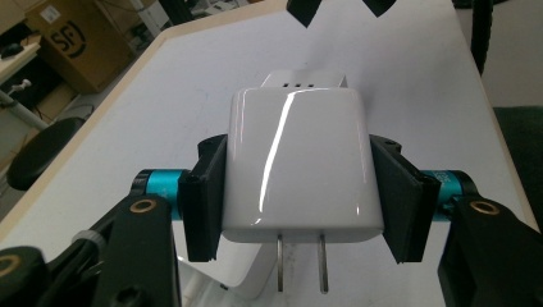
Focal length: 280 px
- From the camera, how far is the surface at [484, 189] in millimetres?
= 188
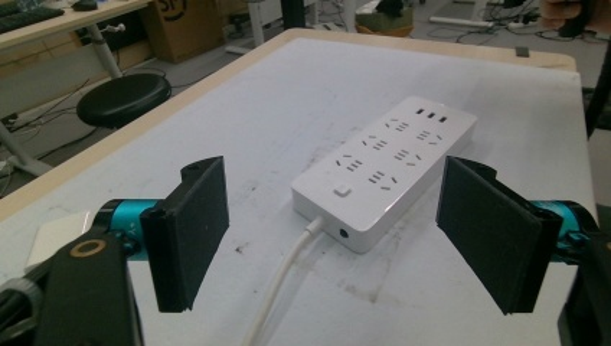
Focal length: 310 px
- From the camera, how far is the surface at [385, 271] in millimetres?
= 247
